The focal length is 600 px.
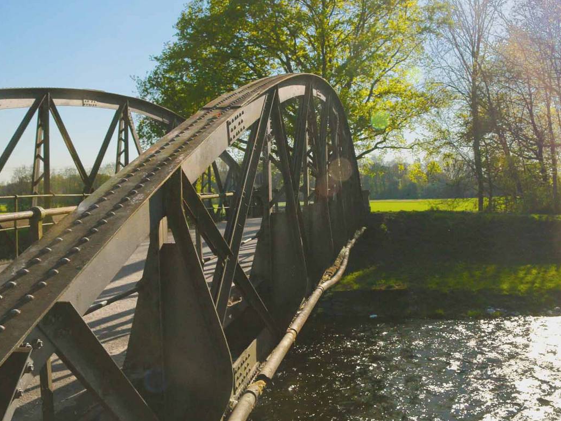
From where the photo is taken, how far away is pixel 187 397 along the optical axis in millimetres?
3926

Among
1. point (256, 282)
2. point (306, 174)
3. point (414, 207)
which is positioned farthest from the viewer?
point (414, 207)

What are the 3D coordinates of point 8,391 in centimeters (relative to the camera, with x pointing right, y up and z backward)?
(-97, -65, -223)

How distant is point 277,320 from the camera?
747 cm

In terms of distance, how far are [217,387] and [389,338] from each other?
865 centimetres

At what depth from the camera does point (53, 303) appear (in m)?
2.47

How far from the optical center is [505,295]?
47.4ft

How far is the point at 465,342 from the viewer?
11446 mm

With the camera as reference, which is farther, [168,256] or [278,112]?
[278,112]

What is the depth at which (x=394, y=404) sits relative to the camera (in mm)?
8346

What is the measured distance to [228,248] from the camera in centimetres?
456

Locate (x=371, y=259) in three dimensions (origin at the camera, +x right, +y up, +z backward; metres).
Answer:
(2.86, -1.51, -18.59)

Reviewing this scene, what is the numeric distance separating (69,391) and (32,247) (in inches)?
80.3

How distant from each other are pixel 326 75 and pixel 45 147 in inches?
739

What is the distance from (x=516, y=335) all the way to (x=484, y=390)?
3.57 metres

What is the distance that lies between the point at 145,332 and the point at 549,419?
598 centimetres

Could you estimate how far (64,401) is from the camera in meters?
4.33

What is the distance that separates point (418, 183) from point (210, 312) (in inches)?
1124

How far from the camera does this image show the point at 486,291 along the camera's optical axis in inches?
582

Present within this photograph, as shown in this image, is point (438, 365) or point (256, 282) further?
point (438, 365)

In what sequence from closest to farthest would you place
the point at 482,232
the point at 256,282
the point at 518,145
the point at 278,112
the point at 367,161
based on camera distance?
the point at 278,112 → the point at 256,282 → the point at 482,232 → the point at 518,145 → the point at 367,161

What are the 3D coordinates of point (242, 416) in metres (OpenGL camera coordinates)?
(-0.26, -1.44, -4.24)

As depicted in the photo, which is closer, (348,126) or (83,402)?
(83,402)
